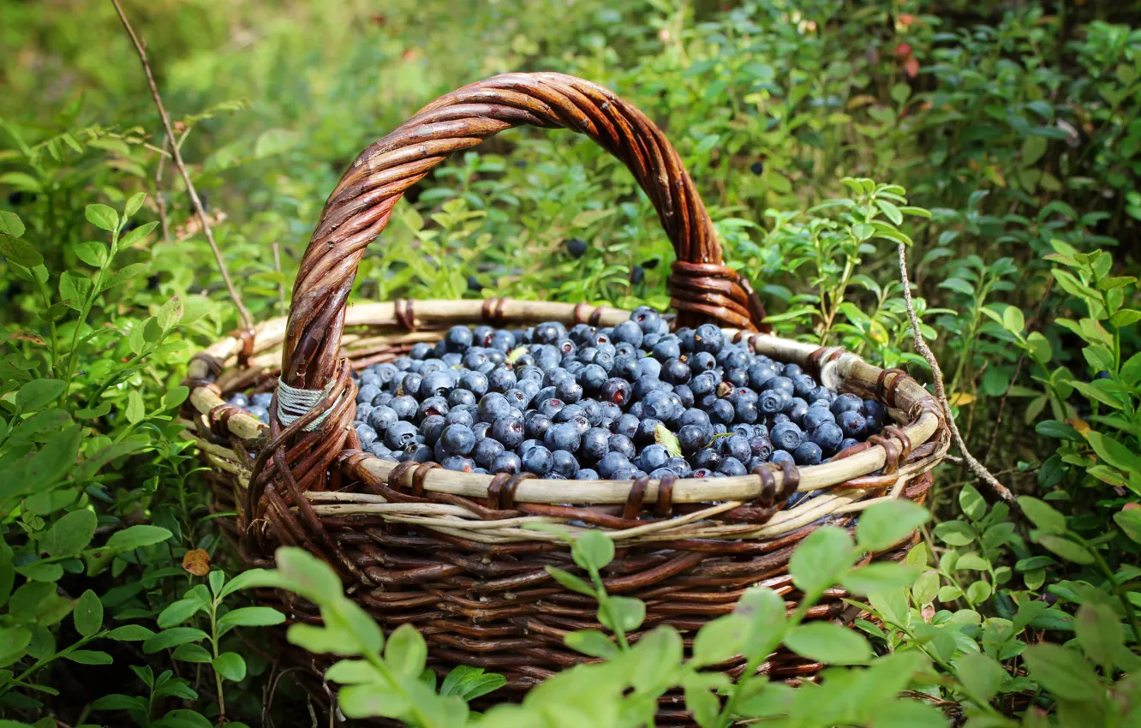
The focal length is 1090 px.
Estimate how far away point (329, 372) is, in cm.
33.4
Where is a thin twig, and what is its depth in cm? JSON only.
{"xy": [942, 391], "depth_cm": 39.0}
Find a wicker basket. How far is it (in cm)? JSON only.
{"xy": [480, 518], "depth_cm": 31.1}
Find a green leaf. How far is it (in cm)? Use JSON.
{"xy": [828, 644], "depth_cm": 23.3}
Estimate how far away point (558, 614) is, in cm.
31.6
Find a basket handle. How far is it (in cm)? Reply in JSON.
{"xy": [467, 131], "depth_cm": 36.3}
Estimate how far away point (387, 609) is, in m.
0.335
